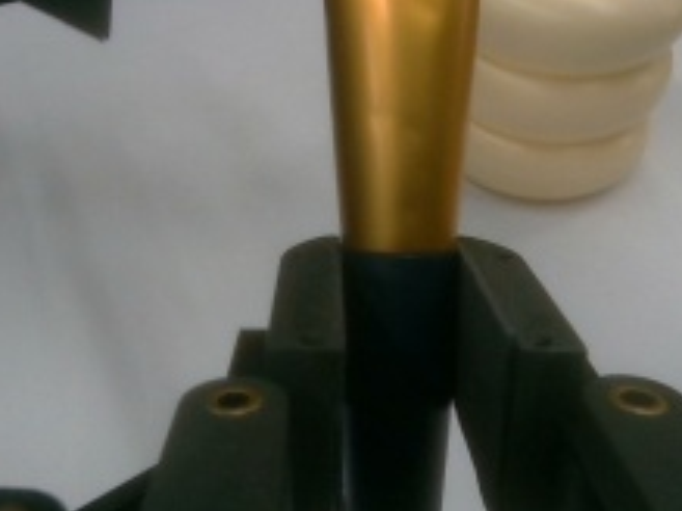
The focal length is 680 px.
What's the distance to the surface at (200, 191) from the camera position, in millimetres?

Roughly 323 mm

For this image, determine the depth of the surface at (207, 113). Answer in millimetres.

Roughly 367 mm

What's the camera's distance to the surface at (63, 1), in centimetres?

Roughly 23.3 cm

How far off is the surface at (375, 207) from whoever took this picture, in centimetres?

Roughly 8.3 cm

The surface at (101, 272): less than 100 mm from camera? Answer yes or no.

No

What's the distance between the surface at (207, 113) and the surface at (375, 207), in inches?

Roughly 11.9 in

